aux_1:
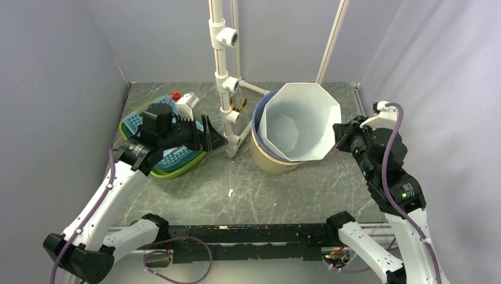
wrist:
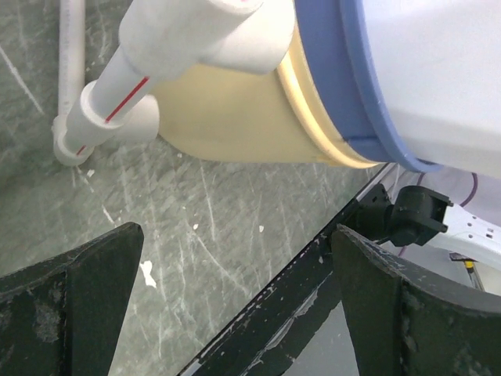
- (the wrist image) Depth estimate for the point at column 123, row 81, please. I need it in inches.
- 6.6 inches
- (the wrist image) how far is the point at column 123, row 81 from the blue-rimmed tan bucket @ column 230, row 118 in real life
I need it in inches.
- 5.4 inches
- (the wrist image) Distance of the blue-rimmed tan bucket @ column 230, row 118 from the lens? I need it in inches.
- 11.7 inches
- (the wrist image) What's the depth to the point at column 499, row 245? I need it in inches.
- 19.1 inches
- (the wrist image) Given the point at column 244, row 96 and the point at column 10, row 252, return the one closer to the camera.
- the point at column 244, row 96
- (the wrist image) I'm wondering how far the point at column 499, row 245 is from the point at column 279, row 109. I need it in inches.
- 17.1 inches
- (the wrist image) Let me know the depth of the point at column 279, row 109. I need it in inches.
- 10.0 inches
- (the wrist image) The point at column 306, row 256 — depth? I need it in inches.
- 21.4 inches
